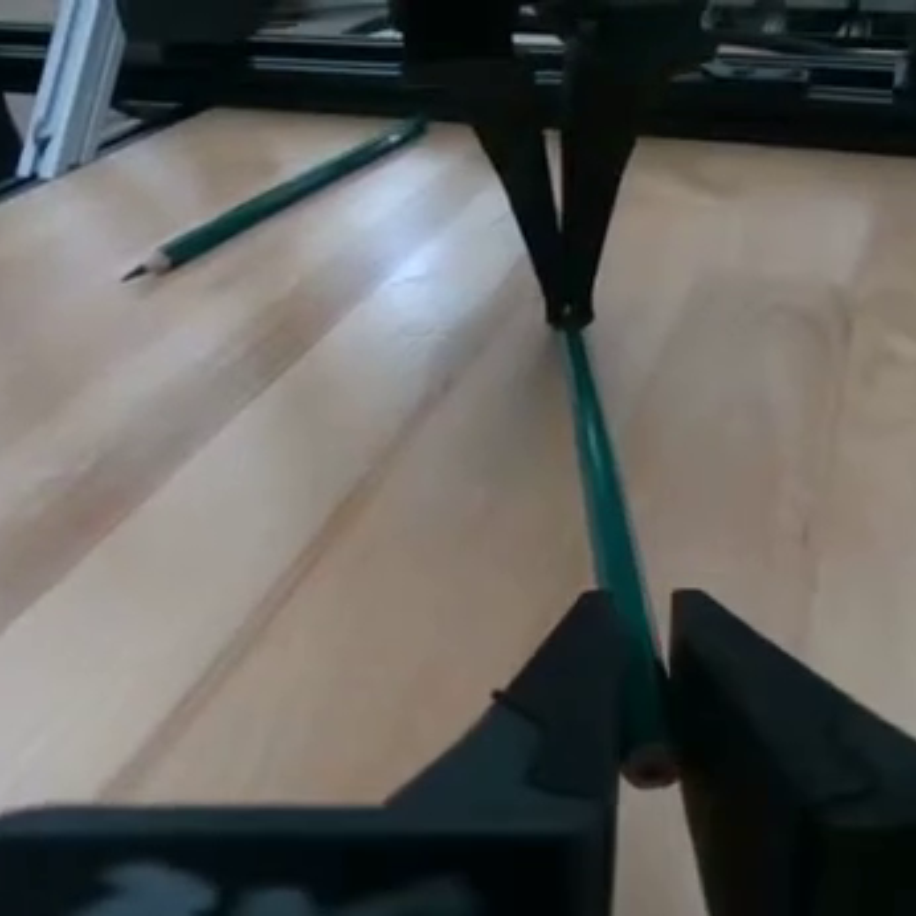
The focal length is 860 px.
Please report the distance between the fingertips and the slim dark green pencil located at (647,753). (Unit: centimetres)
~2.1 centimetres
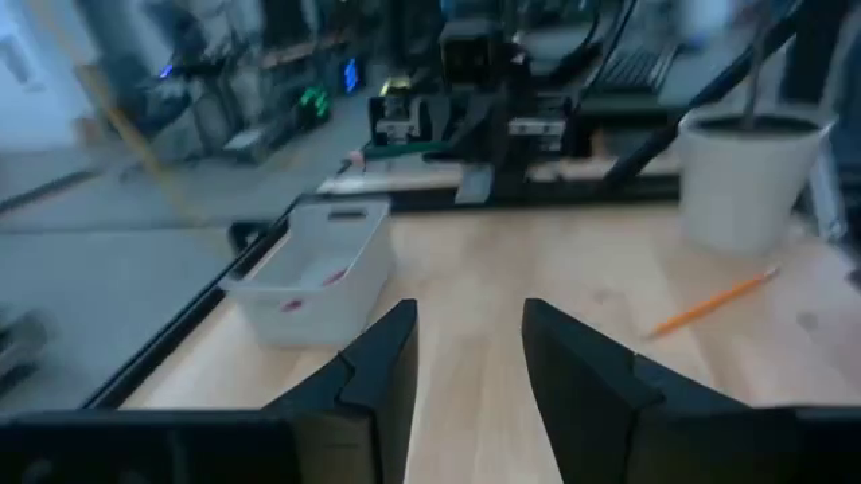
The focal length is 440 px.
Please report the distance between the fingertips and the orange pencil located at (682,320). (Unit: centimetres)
~39.3 centimetres
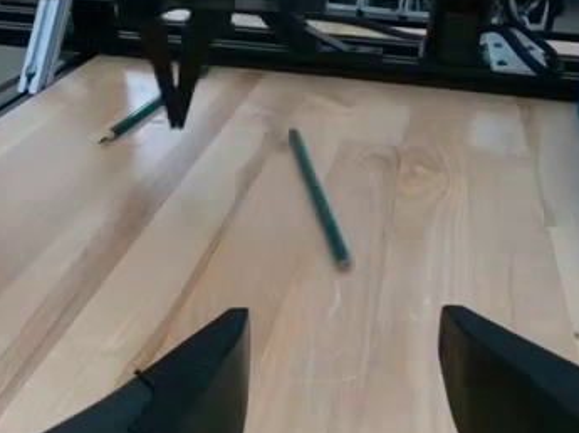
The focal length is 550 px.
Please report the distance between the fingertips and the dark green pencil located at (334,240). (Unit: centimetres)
~20.2 centimetres
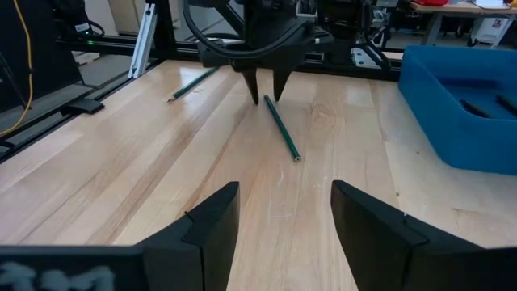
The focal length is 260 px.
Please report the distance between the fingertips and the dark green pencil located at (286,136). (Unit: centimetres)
~22.1 centimetres
